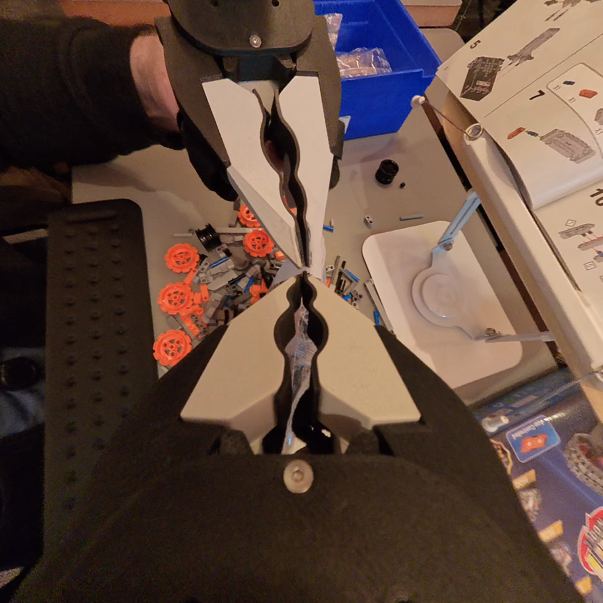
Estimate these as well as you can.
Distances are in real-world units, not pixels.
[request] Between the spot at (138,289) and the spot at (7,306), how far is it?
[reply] The distance is about 0.113 m.
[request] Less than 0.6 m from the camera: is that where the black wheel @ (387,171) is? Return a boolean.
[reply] True
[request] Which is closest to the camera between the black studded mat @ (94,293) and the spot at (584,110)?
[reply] The spot at (584,110) is closer.
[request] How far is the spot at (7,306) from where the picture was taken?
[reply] Around 0.252 m.
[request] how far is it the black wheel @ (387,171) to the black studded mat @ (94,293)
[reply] Around 0.426 m, point to point.
